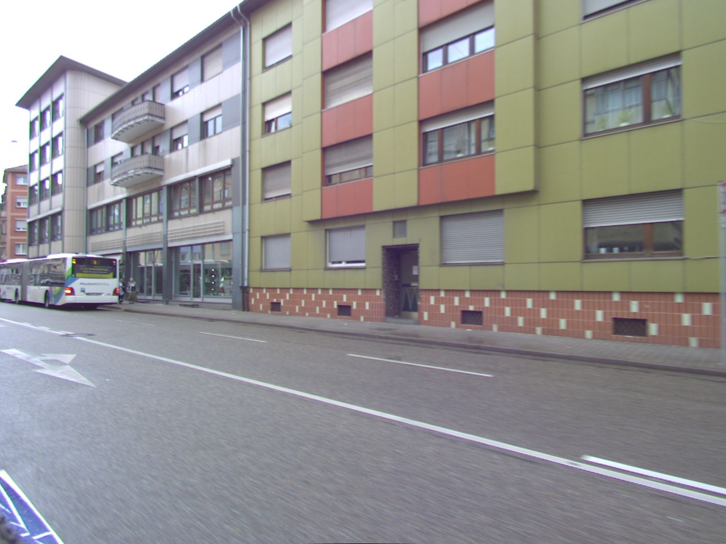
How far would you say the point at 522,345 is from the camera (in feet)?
33.5

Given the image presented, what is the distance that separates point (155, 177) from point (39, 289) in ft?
29.2

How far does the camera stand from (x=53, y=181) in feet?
125

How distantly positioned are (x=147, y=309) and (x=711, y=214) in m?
24.3

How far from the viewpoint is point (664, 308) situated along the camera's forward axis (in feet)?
33.7

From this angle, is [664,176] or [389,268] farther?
[389,268]

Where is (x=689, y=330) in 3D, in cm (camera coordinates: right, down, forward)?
(719, 124, 994)

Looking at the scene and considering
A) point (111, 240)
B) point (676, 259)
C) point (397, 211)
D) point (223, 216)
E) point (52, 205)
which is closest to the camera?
point (676, 259)

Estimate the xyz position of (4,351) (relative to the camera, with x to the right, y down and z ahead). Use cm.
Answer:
(-731, 158, 927)

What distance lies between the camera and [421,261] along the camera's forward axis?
1563 cm

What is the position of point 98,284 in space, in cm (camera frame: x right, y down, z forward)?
(-1376, 62, 2365)

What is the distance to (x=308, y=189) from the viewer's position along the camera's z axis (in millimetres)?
17751

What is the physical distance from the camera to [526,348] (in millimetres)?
9881

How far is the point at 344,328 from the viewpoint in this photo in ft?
46.8

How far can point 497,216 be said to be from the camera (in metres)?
13.1

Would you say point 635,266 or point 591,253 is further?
point 591,253

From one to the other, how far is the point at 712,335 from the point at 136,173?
1094 inches

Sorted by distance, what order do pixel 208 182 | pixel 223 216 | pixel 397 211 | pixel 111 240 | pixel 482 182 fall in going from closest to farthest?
pixel 482 182, pixel 397 211, pixel 223 216, pixel 208 182, pixel 111 240

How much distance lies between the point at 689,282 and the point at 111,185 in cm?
3111

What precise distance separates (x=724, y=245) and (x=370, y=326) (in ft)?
30.7

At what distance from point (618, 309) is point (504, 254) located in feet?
10.7

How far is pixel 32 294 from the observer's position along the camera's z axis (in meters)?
26.6

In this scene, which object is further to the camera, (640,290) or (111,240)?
(111,240)
